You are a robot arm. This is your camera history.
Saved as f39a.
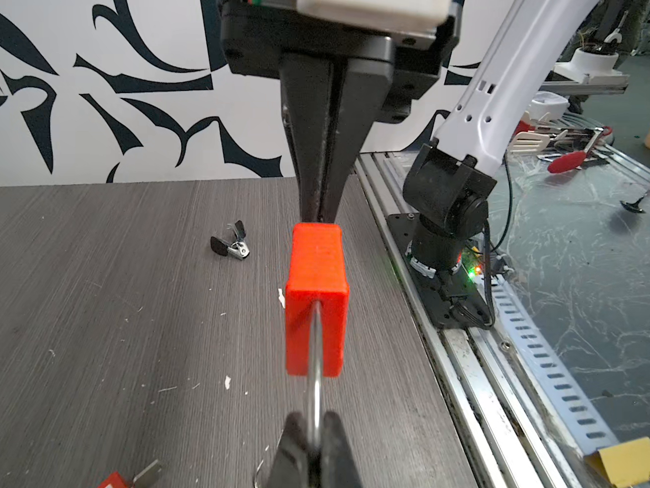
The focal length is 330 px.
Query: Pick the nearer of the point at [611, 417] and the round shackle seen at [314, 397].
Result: The round shackle seen at [314, 397].
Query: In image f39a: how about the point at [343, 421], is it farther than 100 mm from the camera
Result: Yes.
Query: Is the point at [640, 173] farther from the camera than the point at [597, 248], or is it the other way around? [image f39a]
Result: The point at [640, 173].
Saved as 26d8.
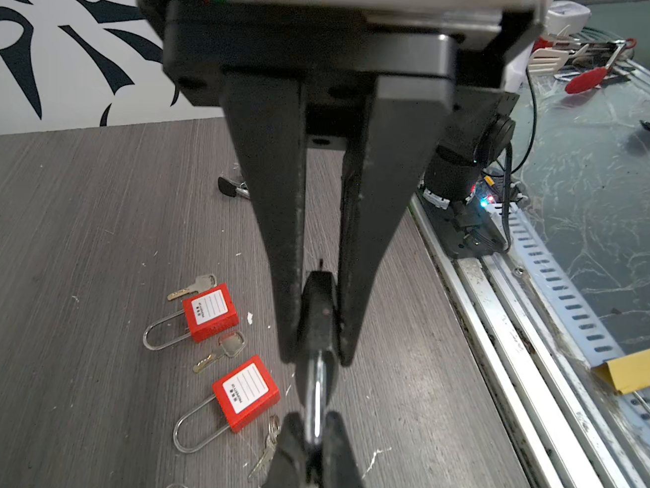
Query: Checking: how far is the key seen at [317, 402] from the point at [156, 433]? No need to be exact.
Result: 256 mm.
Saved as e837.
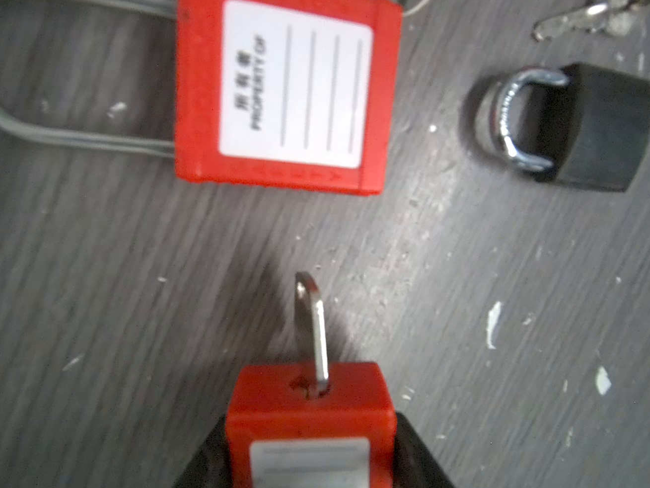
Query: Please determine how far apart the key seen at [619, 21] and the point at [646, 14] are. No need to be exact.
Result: 13 mm.
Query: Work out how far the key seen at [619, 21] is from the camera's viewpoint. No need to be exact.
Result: 108 mm.
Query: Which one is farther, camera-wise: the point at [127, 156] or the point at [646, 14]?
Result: The point at [646, 14].
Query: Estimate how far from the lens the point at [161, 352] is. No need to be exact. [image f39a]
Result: 346 mm.
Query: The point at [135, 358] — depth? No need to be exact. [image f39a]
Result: 339 mm.
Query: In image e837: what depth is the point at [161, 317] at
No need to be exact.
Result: 88 mm.
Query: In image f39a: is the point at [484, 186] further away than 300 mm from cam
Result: Yes.
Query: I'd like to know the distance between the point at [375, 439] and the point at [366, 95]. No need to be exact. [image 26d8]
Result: 267 mm.
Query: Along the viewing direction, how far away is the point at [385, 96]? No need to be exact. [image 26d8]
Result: 80 mm.
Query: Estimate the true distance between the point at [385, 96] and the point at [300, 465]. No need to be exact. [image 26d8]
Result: 81 mm.
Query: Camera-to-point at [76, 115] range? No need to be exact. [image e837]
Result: 75 mm.
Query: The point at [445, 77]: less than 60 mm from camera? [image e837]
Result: No.
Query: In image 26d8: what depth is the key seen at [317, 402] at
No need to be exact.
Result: 86 mm.
